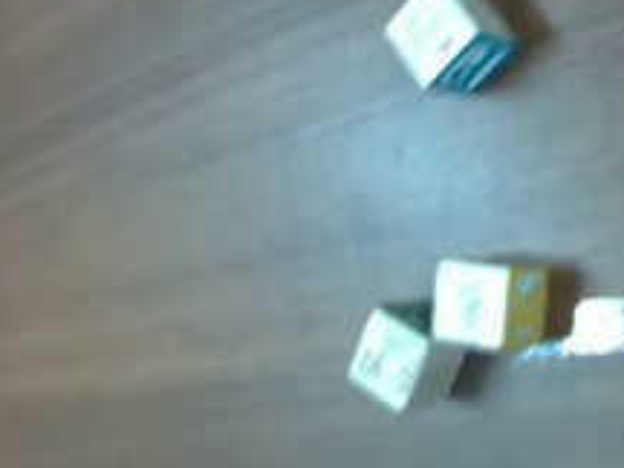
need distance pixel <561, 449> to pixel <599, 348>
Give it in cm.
4.2
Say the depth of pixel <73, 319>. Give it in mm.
530
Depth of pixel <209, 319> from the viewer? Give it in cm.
46.2
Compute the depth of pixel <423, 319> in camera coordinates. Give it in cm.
36.5
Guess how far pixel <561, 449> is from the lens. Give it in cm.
33.9
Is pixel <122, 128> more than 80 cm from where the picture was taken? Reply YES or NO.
NO
